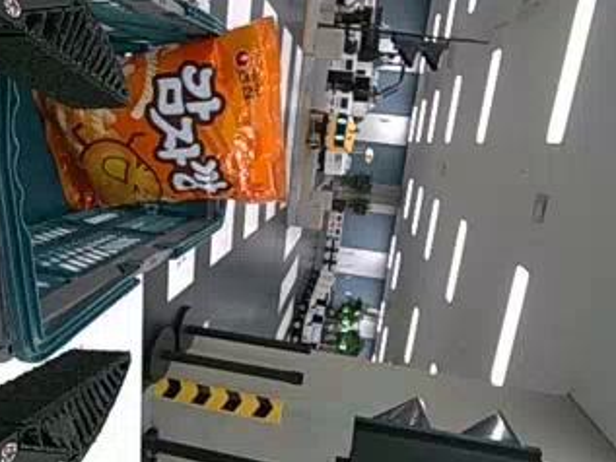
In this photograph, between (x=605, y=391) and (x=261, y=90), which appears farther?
(x=605, y=391)

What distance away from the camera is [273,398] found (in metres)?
2.514

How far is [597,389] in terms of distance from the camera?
2.693 metres

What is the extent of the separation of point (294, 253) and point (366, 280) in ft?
16.942

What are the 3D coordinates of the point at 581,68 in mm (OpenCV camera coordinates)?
(2201, -1311, 3468)

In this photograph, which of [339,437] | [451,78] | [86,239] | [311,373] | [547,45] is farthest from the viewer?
[451,78]

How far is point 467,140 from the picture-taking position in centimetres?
680.8

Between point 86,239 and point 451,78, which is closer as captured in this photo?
point 86,239

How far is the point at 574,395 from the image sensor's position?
292.3 cm

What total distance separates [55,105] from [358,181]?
12.302 meters

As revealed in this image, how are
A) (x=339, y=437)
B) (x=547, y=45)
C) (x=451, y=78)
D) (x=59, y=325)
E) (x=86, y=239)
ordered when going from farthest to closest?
(x=451, y=78) > (x=547, y=45) > (x=339, y=437) > (x=86, y=239) > (x=59, y=325)

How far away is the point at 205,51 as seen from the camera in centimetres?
35.7

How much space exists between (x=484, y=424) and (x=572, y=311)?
5.741ft

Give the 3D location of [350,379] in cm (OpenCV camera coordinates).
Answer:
(28.2, 99.9, 284.8)

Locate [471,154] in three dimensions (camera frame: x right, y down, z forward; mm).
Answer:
(2437, -1157, 6425)

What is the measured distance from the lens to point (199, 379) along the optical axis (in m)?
2.574

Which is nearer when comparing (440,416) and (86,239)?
(86,239)

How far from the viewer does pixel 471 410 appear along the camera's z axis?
269.0 centimetres

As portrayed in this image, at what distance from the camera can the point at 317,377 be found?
2827 mm

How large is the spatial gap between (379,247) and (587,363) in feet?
31.797

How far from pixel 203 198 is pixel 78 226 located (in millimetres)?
125

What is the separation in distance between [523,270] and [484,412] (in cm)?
174.6

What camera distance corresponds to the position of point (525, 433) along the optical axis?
2.504m
